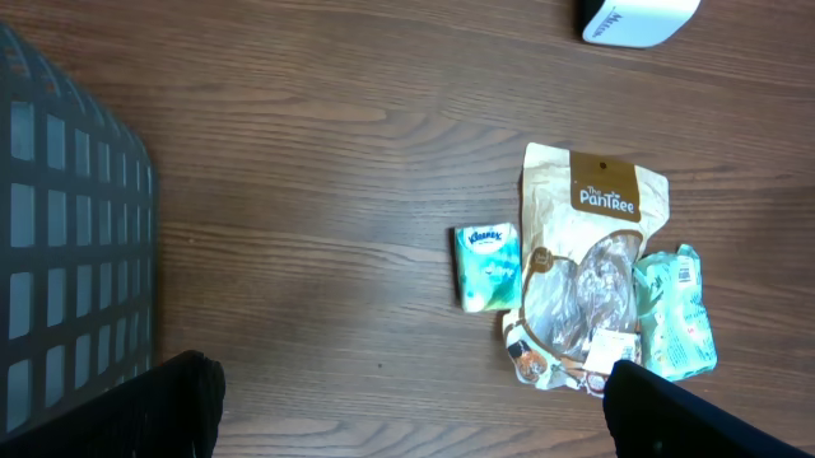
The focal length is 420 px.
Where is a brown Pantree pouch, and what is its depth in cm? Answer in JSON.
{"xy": [595, 199], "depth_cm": 38.1}
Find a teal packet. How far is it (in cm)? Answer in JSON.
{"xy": [488, 243], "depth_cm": 35.9}
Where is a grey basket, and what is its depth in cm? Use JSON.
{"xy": [78, 173], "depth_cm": 20.3}
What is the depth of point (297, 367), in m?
0.364
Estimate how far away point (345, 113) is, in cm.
37.6
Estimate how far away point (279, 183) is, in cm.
36.6
